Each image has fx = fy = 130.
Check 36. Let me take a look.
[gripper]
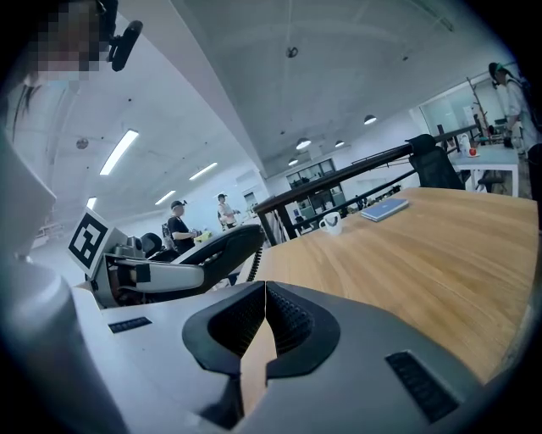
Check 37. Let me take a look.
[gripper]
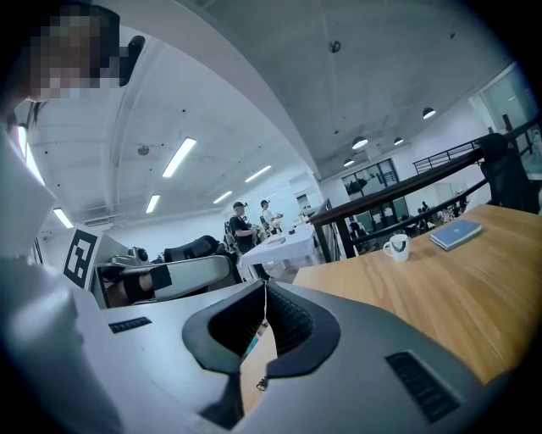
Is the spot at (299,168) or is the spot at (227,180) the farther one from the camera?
spot at (227,180)
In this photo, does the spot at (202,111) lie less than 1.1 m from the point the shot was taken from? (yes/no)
no
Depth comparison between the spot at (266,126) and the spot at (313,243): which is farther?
spot at (266,126)
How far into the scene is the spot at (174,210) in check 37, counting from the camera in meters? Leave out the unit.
4.49
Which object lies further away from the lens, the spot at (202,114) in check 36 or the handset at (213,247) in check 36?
spot at (202,114) in check 36
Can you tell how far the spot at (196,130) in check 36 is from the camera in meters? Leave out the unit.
2.78
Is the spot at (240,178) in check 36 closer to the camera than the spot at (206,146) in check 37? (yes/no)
no
